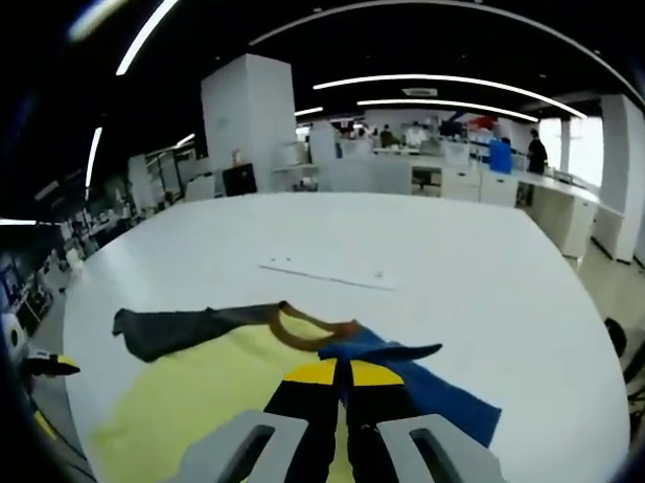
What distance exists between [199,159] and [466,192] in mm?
3664

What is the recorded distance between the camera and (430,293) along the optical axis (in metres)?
0.320

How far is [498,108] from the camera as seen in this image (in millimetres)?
3770

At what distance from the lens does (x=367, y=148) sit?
7.374 ft

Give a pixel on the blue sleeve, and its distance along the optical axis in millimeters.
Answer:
[425, 391], 163 millimeters

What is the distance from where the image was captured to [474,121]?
14.016 feet

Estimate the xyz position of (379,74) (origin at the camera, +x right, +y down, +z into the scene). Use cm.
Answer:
(114.1, -362.6, 367.7)

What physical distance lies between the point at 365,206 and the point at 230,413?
0.710m

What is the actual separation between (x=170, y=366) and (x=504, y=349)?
46.0 cm

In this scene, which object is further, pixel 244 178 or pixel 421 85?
pixel 421 85

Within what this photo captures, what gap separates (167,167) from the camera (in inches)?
173.35

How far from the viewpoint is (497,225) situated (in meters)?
0.520

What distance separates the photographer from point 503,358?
7.02 inches

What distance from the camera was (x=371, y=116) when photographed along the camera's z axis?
570.6 cm

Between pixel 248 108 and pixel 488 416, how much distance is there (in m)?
3.117

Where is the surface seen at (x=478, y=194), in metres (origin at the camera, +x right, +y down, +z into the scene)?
(1.439, -0.467, 1.679)

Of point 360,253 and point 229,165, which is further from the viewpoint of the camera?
point 229,165

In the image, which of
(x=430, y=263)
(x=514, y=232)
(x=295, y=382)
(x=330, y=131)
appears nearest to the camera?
(x=295, y=382)
